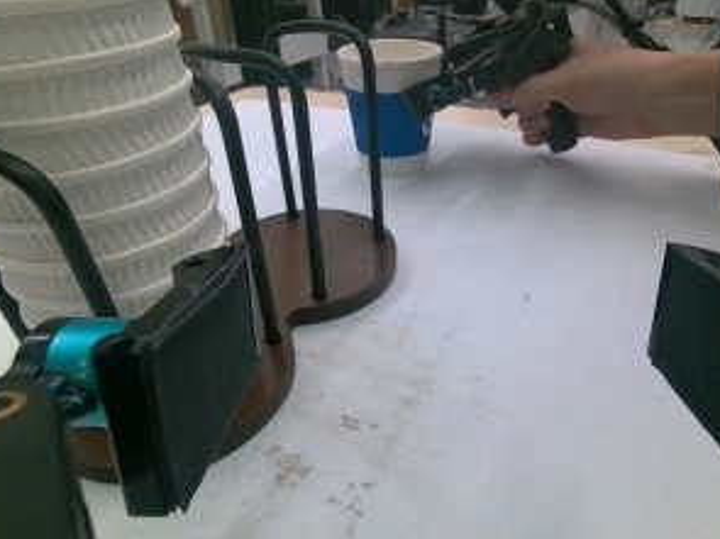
From where the camera sits, does the point at (272, 359) lie nearer than the point at (208, 232)? -> No
The point at (460, 381) is how far from the point at (208, 232)? Give it in cm. -> 12.5 centimeters
For my depth test, please say which of the point at (518, 137) and the point at (460, 381) is the farther object. -> The point at (518, 137)
If I drew a straight line from the point at (272, 359) to the point at (694, 174), how long would it be? Give it in cm. -> 37.0 centimeters
The point at (159, 374) closer than 10 centimeters to the lens? -> Yes
Do you think the point at (694, 174) or the point at (640, 240) is closer to the camera? -> The point at (640, 240)
what's the real distance the point at (159, 374) to the point at (640, 240)
Give it in cm. -> 33.2 centimeters
